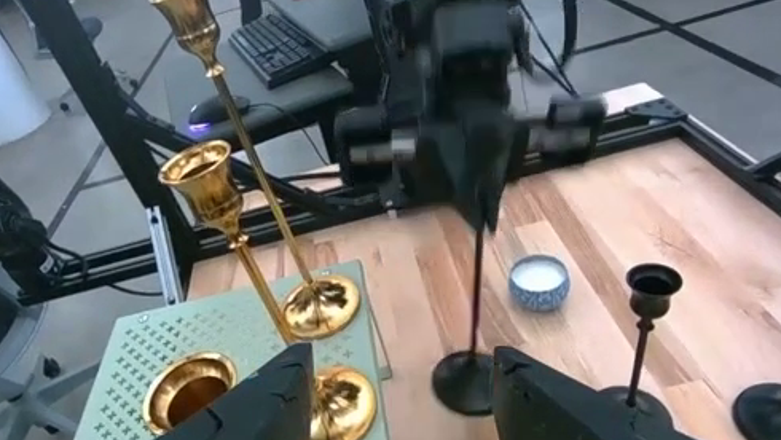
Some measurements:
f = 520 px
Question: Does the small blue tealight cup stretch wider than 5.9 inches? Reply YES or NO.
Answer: NO

